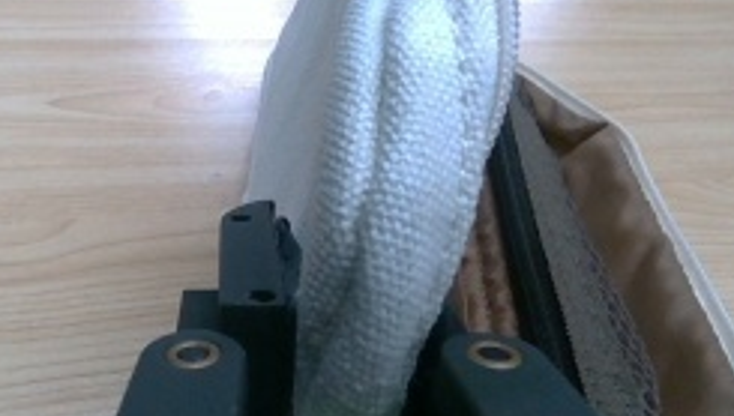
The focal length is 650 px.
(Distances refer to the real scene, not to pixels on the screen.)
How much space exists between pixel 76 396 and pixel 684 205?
0.792 ft

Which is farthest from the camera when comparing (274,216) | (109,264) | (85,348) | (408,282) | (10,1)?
(10,1)

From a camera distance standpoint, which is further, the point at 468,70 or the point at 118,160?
the point at 118,160

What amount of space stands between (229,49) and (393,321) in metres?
0.23

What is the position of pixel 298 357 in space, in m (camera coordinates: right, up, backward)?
(-0.010, -0.021, -0.088)

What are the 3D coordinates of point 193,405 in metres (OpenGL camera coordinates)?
(-0.018, -0.020, -0.063)

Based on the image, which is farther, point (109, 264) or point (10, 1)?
point (10, 1)

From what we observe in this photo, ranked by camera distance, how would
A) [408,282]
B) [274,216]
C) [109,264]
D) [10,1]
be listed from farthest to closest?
[10,1], [109,264], [274,216], [408,282]

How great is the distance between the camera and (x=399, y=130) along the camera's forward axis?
0.09 m

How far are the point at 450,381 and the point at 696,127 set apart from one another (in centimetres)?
29.3

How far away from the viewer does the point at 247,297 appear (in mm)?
84

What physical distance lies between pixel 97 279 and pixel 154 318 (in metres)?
0.02

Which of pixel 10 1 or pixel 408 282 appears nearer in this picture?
pixel 408 282

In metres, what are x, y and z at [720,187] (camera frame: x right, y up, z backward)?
(0.145, 0.008, -0.298)

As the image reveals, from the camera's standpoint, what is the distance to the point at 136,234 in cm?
20.1

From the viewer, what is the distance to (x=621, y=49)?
363 mm

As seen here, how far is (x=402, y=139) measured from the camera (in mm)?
87

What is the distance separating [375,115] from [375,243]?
0.057 ft

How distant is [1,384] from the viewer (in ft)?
0.51

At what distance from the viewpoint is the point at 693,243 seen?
0.27m

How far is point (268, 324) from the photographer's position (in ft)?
0.27

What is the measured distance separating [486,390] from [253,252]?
4.1 centimetres

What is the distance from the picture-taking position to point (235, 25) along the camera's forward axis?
297 millimetres
